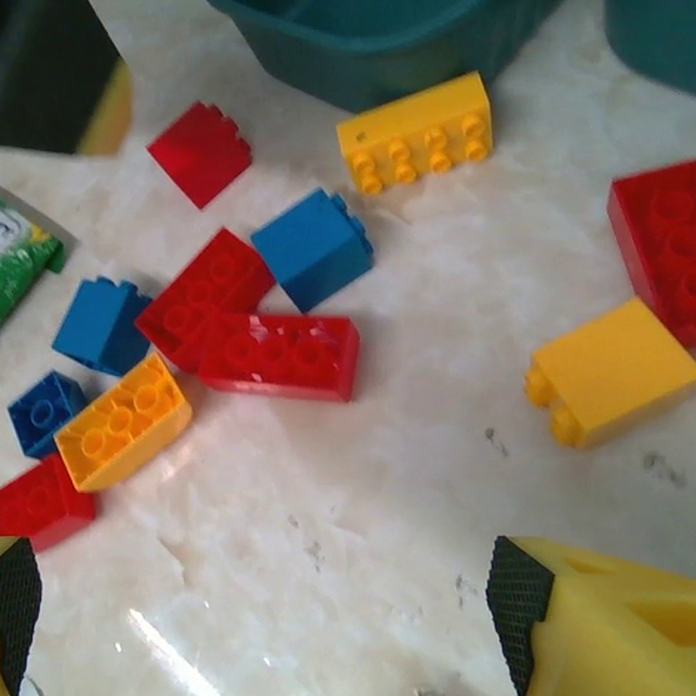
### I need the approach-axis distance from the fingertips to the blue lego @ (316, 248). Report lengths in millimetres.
169 mm.

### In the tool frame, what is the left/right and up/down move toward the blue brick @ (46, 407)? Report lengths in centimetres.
Left: 10.5 cm; down: 7.8 cm.

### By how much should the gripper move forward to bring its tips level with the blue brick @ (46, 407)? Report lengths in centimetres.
17.5 cm.

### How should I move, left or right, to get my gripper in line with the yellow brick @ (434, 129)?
Right.

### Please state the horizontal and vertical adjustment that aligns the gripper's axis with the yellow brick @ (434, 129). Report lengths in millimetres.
Right: 73 mm; up: 48 mm.

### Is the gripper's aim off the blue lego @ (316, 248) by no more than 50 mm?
Yep.

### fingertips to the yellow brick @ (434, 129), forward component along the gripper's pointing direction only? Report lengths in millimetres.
193 mm.

